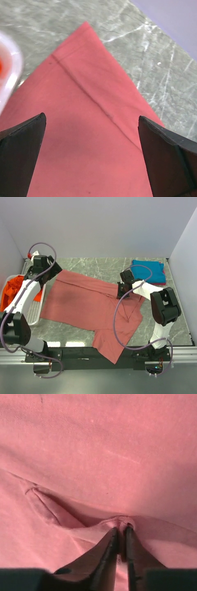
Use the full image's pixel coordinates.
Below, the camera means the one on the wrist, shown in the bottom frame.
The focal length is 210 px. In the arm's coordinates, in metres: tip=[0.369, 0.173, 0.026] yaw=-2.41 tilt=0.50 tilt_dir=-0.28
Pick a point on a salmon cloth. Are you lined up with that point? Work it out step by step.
Salmon cloth: at (167, 451)
Spot straight below the gripper: (121, 532)
Error right in the picture ≈ 0.027 m
Error up in the picture ≈ 0.057 m
Picture right, in the arm's axes = (cos(yaw), sin(yaw)) = (cos(-2.41), sin(-2.41)) = (-0.744, -0.668)
Picture up, in the arm's axes = (-sin(yaw), cos(yaw)) = (0.668, -0.744)
Move = error right × picture right + error up × picture up = 0.027 × (-0.744, -0.668) + 0.057 × (0.668, -0.744) = (0.018, -0.060) m
Target = tip + move = (0.369, 0.173) + (0.018, -0.060) = (0.387, 0.113) m
Distance to move = √(0.018² + (-0.060)²) = 0.063 m
Lined up (within 0.02 m)? 0.063 ≥ 0.02, so no
